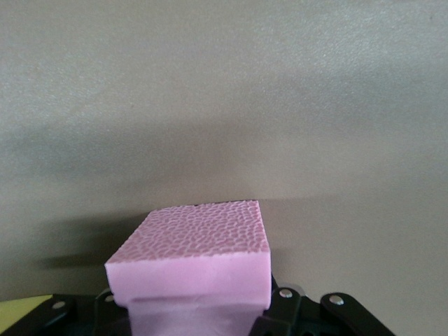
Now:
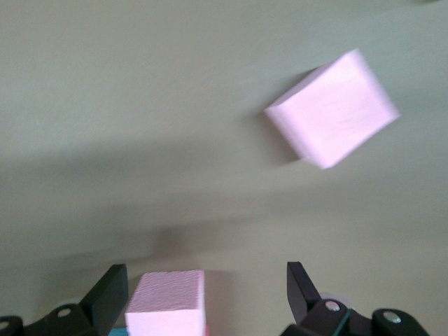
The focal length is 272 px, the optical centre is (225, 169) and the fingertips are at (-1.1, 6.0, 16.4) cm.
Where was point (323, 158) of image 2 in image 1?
out of view
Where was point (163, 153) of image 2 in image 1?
out of view
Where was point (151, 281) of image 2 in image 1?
[165, 218]
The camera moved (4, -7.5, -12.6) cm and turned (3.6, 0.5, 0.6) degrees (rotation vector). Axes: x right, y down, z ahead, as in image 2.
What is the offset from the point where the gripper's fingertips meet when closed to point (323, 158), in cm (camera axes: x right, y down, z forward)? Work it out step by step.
Same point in image 1: out of view, so can't triangulate
Estimated depth ≈ 20.3 cm
Right of the camera = (x - centre x) · depth / focal length = (323 - 225) · 20.3 / 272 = 7.3 cm
Down from the camera = (y - centre y) · depth / focal length = (158 - 169) · 20.3 / 272 = -0.8 cm
Offset = (right, down, depth) - fingertips = (7.3, -0.8, 20.3) - (-1.1, 6.0, 16.4) = (8.4, -6.8, 3.9) cm
Between the fingers? no
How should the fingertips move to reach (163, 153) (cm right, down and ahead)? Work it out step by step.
Same point in image 1: out of view, so can't triangulate
Estimated depth ≈ 25.6 cm
Right of the camera = (x - centre x) · depth / focal length = (163 - 225) · 25.6 / 272 = -5.8 cm
Down from the camera = (y - centre y) · depth / focal length = (153 - 169) · 25.6 / 272 = -1.5 cm
Offset = (right, down, depth) - fingertips = (-5.8, -1.5, 25.6) - (-1.1, 6.0, 16.4) = (-4.7, -7.5, 9.2) cm
Between the fingers? no
